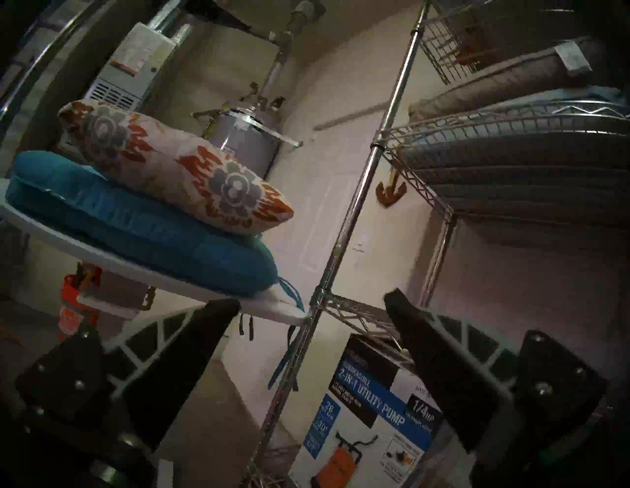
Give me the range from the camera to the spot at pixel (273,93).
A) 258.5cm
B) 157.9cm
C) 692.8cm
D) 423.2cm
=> A)
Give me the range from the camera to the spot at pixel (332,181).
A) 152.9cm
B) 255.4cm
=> A)
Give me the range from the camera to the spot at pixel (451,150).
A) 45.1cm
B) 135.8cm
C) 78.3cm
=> A)
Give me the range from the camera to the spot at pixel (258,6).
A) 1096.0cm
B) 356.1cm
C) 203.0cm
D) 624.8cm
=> C)
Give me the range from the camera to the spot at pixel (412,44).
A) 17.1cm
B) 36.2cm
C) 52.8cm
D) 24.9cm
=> C)
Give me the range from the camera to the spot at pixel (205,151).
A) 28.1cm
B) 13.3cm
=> A)
